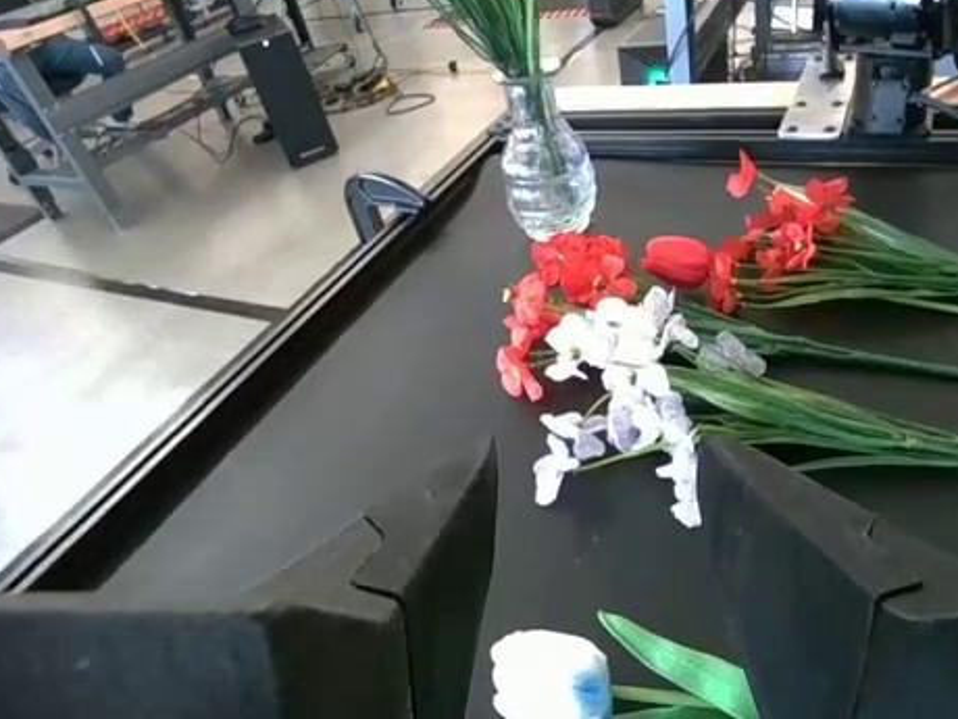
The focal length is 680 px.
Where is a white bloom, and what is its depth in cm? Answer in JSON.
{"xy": [550, 667], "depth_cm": 24.1}
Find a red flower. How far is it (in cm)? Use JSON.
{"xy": [675, 261], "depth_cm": 43.8}
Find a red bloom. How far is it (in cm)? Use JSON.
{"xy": [740, 180], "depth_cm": 45.3}
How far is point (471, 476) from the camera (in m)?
0.085
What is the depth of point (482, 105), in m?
3.469
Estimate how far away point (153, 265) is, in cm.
273.8
